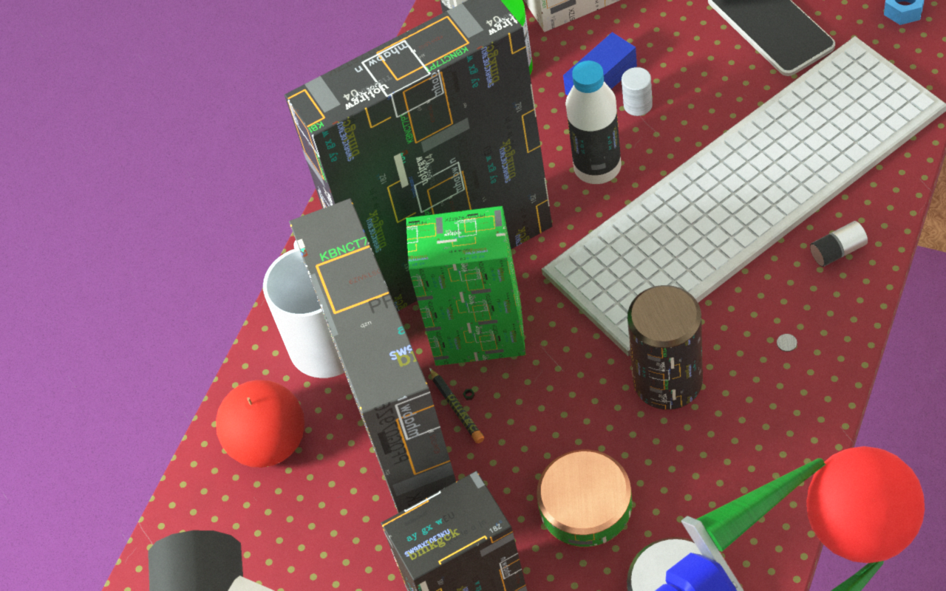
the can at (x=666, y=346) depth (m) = 1.51
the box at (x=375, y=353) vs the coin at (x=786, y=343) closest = box
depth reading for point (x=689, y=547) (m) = 1.49
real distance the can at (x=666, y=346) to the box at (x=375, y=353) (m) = 0.30
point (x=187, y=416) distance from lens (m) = 2.72
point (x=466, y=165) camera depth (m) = 1.59
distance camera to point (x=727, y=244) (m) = 1.68
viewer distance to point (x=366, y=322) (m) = 1.36
